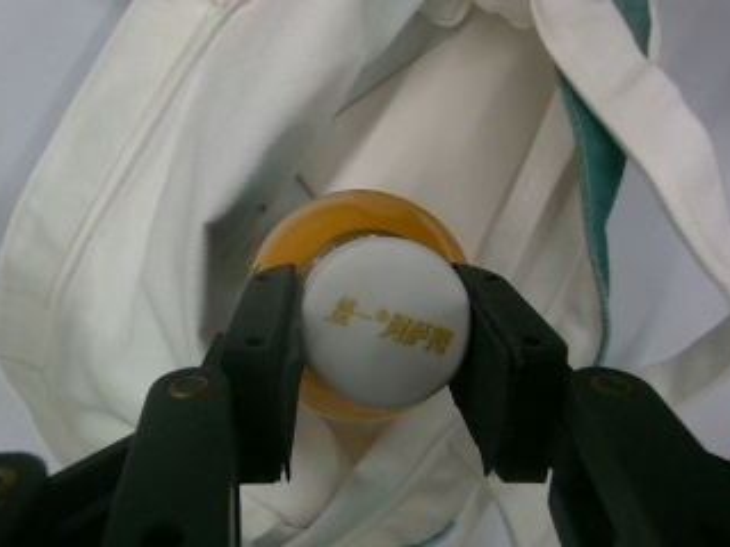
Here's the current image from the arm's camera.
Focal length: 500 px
How far into the scene is the point at (612, 162), counting from the camera?
17.8 centimetres.
Find the depth of the point at (274, 354).
7.2 centimetres.
The point at (35, 509) vs the point at (92, 33): is the first one farther from the camera? (Y/N)
N.
the point at (423, 427) or the point at (347, 331) nearer to camera
The point at (347, 331).
3 centimetres: is the point at (503, 368) farther than that from the camera? (Y/N)
Y.
